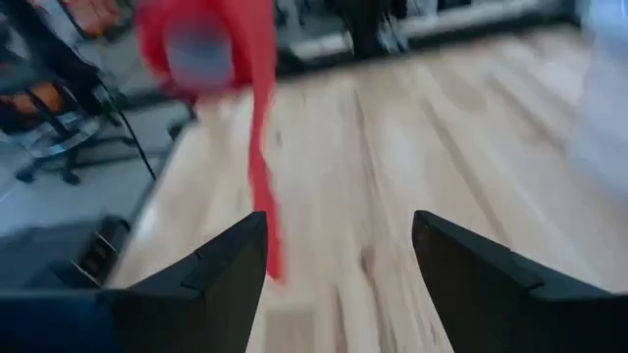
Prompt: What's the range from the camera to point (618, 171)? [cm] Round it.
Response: ~31cm

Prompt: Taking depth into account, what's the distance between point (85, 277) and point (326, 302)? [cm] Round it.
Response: ~24cm

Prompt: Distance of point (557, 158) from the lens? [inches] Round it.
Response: ~14in

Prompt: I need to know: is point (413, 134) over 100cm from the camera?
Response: nope

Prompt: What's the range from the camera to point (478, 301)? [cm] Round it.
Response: ~7cm

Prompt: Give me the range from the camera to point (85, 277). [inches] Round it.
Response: ~12in

